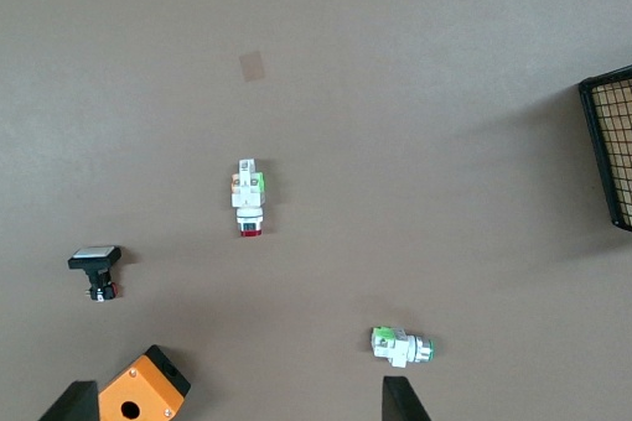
how long is the thing, the red button seen at 247,199
about 8.2 cm
Would the red button seen at 247,199 go between two walls 6.8 cm apart?
yes
What's the z-distance of the orange box seen at 140,399 from the camera?
about 51.9 cm
